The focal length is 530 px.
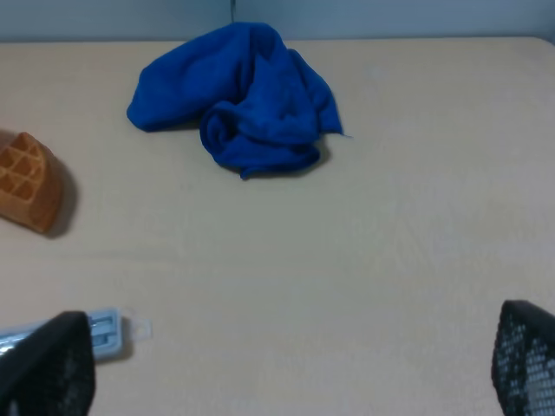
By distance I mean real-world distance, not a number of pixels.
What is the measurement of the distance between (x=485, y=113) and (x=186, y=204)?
0.330 m

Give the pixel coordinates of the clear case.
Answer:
(104,334)

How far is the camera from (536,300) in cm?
42.4

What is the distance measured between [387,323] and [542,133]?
0.287m

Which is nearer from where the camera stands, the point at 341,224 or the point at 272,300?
the point at 272,300

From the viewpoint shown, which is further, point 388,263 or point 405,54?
point 405,54

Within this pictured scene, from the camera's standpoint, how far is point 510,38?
2.160ft

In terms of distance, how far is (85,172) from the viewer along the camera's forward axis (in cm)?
51.3

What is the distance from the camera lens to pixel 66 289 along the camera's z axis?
0.430 m

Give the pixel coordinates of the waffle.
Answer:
(29, 182)

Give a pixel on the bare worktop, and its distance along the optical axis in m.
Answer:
(390, 260), 0.448 m

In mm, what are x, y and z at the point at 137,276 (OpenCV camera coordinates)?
(-117, 56, 438)

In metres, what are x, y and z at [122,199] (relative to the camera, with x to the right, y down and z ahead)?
(-0.145, -0.008, 0.491)

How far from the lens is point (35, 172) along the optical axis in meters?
0.464

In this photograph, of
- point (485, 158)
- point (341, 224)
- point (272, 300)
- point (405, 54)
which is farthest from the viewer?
point (405, 54)

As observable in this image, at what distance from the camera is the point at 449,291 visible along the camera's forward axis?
0.429 metres

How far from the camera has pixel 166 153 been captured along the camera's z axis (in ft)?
1.736

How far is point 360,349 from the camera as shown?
39.7 centimetres

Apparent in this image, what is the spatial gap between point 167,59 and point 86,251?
21.5 cm

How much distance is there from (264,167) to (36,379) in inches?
16.39
